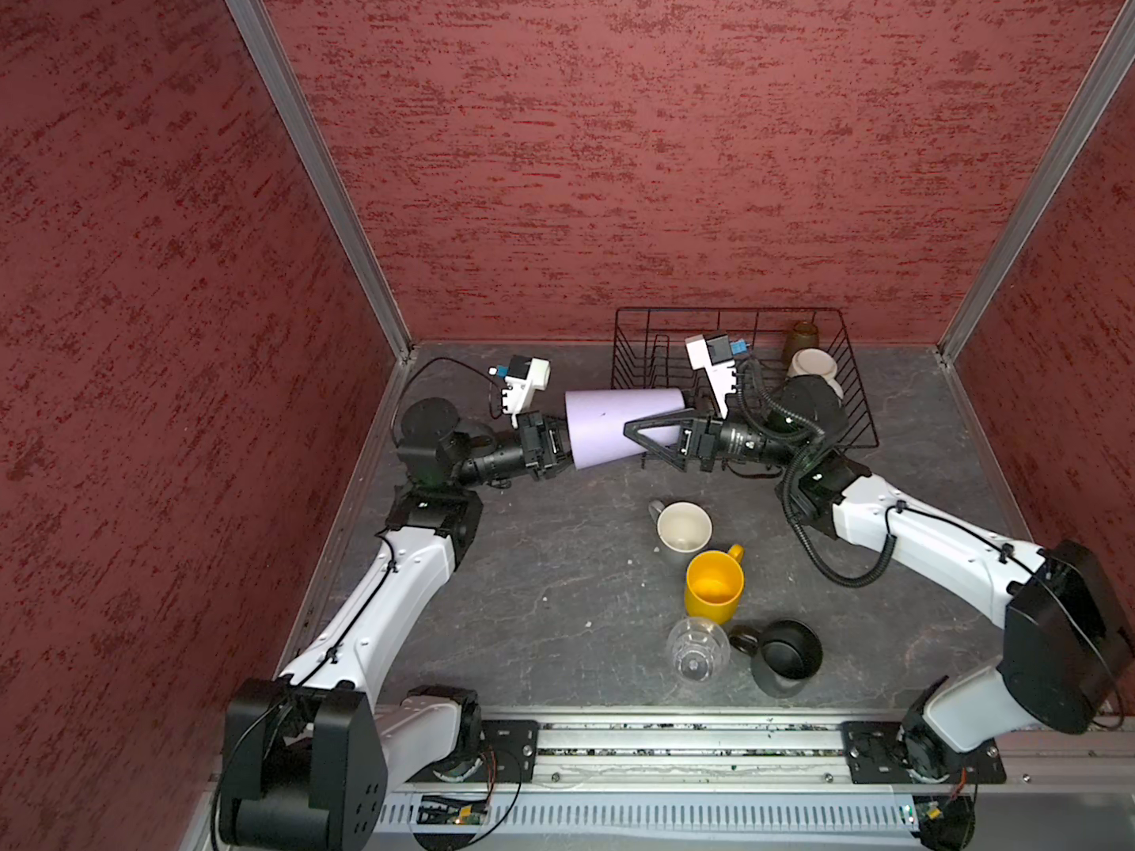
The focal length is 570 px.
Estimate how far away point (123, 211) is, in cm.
60.4
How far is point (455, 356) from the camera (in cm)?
121.2
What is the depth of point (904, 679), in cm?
81.9
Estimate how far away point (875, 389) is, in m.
1.18
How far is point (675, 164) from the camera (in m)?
0.95
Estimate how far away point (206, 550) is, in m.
0.72
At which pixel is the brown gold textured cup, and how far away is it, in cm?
(804, 334), 113.3 cm
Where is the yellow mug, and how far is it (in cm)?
(715, 578), 88.1 cm
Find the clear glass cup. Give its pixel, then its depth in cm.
(697, 650), 83.5 cm
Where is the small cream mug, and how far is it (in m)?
(682, 526), 0.904 m
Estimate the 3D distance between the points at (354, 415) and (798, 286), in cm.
89.8
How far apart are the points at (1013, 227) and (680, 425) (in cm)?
82.1
